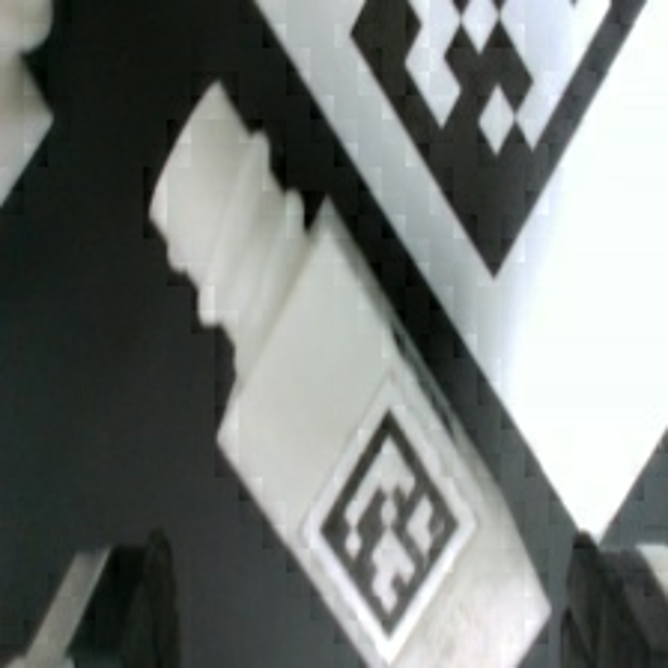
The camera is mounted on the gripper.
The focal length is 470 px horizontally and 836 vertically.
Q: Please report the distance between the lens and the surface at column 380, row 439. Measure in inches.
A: 3.7 inches
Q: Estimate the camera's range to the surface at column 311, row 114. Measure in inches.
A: 4.4 inches
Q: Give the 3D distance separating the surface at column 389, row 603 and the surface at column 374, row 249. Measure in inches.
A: 1.8 inches
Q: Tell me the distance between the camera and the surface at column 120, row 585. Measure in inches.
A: 2.9 inches
